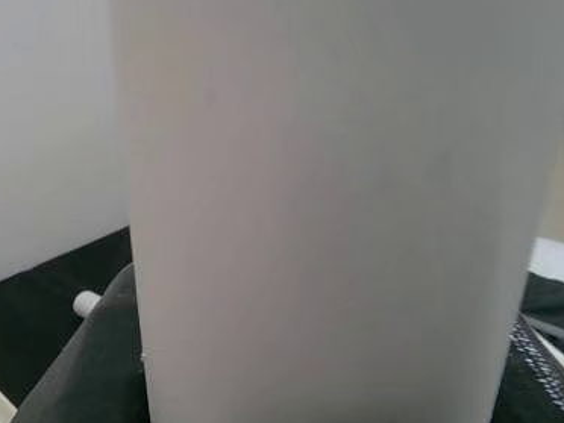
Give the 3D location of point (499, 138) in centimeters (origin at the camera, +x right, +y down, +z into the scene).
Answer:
(1.9, -0.6, 5.6)

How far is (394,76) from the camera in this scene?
52 millimetres

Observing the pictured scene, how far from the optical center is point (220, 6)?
5.0cm

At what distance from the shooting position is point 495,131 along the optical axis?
56 mm

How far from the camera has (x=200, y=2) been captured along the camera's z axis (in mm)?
51

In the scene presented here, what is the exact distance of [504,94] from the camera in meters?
0.055

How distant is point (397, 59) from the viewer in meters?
0.051

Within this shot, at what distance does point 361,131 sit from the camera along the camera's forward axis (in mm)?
53

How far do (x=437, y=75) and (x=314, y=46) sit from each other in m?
0.011

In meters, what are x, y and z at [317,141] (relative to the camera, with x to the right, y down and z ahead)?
(0.003, -0.006, 0.053)

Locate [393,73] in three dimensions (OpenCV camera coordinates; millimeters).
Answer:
(9, -11, 52)

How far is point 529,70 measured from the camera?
55 millimetres

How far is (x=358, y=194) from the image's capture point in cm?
5.5
